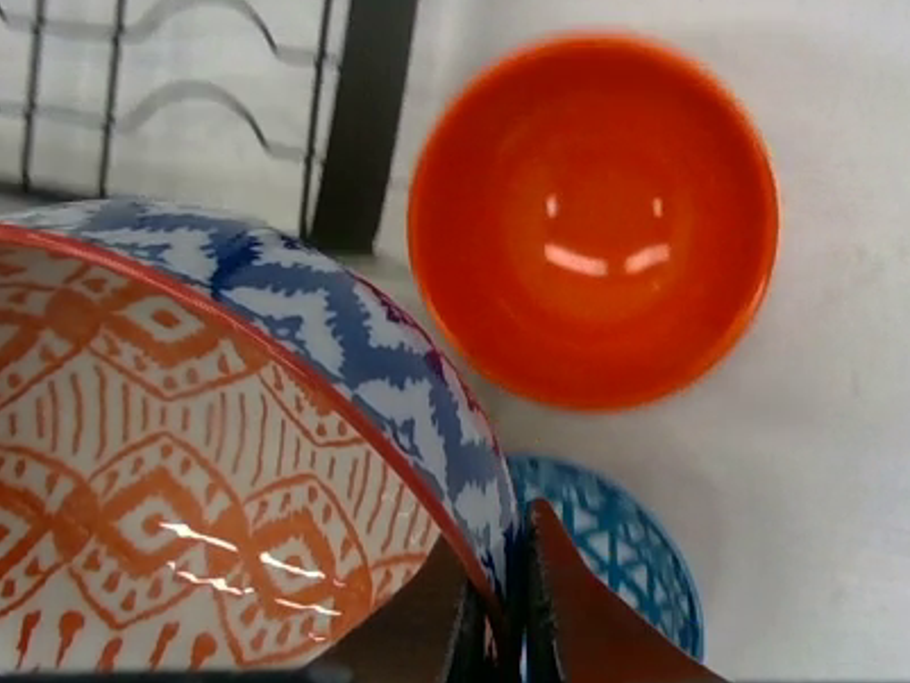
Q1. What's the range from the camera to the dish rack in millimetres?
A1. Approximately 364 millimeters

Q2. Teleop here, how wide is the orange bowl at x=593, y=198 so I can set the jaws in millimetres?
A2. Approximately 110 millimeters

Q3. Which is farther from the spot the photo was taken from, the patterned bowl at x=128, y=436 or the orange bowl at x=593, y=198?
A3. The orange bowl

